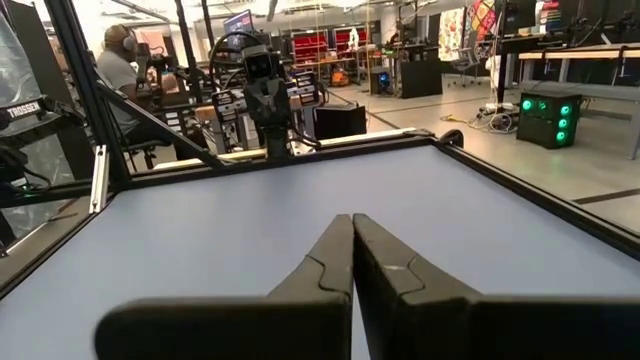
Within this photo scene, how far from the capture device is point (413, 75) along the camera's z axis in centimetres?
508.2

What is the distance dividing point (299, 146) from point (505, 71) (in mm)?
3851

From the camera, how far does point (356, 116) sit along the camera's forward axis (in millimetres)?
2888

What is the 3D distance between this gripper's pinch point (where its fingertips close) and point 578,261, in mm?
360

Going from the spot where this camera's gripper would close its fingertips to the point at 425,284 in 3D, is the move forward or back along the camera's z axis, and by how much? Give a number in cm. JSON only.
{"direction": "back", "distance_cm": 4.8}

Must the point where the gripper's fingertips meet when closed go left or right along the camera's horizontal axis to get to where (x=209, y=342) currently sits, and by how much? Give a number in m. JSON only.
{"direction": "left", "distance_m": 0.022}

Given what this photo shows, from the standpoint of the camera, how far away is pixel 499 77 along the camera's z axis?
3.777m

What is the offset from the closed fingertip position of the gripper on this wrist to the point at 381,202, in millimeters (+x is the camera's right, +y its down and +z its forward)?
(91, 22, 415)

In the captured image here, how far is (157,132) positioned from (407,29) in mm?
5002

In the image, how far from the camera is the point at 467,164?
2.055ft

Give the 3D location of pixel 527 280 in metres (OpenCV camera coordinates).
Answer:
(0.210, 0.104, 0.323)

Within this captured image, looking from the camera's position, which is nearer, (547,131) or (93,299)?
(93,299)

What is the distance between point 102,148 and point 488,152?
316.5 cm

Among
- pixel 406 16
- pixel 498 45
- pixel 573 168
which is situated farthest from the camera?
pixel 406 16

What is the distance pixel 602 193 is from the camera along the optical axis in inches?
83.11

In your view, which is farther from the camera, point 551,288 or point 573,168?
point 573,168

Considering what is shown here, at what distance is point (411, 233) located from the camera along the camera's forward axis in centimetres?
43.0

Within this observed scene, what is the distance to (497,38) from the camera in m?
3.544

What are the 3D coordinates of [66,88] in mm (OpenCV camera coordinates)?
(-2321, -817, 2958)

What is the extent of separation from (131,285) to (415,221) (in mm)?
376

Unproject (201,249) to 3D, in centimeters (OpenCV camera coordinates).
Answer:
(-16.3, 10.1, 45.2)

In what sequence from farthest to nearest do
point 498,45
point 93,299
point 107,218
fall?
point 498,45, point 107,218, point 93,299

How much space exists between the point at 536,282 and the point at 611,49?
10.927 feet

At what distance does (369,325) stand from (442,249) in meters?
0.339

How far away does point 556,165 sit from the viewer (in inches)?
102.91

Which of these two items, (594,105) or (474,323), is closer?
(474,323)

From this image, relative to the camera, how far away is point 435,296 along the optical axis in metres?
0.057
